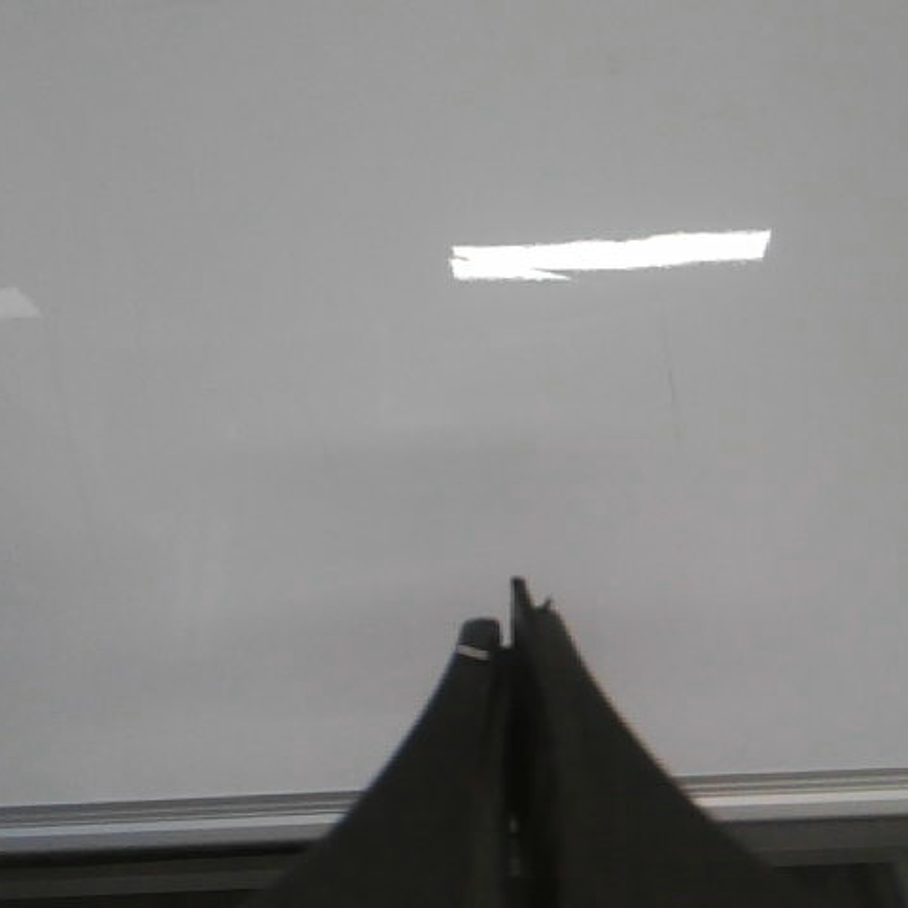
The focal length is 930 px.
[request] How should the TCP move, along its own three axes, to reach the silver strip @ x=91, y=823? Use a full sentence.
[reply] In the gripper frame, the offset from the fingertips to the silver strip @ x=91, y=823 is 16.7 centimeters left, 20.7 centimeters down and 19.7 centimeters forward.
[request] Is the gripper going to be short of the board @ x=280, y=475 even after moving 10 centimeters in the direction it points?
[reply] Yes.
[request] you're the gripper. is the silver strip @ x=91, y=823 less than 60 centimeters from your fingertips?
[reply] Yes.
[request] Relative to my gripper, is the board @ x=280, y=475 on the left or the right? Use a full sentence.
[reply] To grasp the board @ x=280, y=475, the jaws have to slide left.
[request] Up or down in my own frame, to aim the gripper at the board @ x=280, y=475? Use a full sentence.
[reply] In gripper coordinates, pointing straight at the board @ x=280, y=475 requires the gripper to move down.
